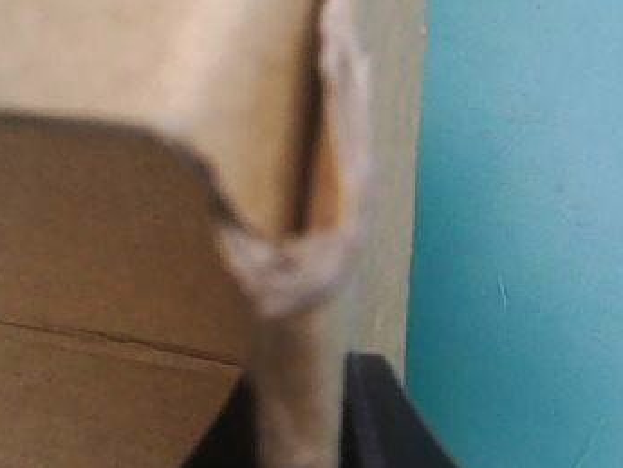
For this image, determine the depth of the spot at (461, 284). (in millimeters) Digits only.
297
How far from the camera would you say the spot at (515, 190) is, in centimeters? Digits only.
29.6
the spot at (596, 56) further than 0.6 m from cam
no
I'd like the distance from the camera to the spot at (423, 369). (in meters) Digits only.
0.296
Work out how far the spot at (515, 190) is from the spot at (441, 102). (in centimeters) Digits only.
3.9
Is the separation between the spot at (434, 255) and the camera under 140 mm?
no
